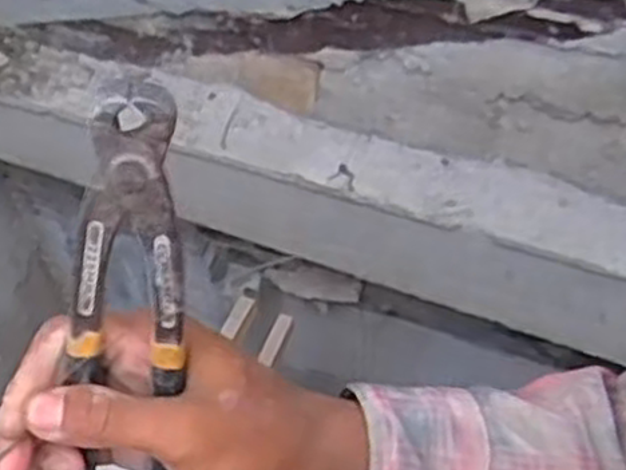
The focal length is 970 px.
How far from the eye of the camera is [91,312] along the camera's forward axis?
1.157 feet

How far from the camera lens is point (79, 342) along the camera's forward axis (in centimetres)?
35.5

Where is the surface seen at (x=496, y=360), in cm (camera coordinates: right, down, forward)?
(54.0, 37.0, 285.2)

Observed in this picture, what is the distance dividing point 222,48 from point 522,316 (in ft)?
3.118

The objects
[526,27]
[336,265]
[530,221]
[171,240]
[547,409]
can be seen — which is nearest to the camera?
[171,240]

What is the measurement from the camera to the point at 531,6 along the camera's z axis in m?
1.838

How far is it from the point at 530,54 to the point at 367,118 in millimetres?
463

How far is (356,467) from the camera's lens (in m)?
0.387

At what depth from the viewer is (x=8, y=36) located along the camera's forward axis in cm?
255.1

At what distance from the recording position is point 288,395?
1.237 feet

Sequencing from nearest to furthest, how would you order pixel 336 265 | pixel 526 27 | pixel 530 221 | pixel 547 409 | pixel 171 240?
pixel 171 240, pixel 547 409, pixel 526 27, pixel 530 221, pixel 336 265

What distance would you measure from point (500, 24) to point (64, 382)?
1655mm

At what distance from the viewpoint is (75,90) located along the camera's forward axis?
2.510m

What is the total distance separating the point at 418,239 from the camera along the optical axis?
2.230m

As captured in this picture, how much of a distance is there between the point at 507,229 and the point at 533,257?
0.082 metres

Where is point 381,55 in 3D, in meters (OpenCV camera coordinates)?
(0.147, -0.383, 2.110)

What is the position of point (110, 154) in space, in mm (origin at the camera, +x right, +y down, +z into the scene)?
(-67, -26, 321)

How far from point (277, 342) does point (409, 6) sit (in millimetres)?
834

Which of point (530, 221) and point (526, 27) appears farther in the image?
point (530, 221)

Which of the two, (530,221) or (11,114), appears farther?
(11,114)

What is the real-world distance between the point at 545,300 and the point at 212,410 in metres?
1.976

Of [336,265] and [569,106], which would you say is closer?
[569,106]

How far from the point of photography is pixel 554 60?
6.281 ft
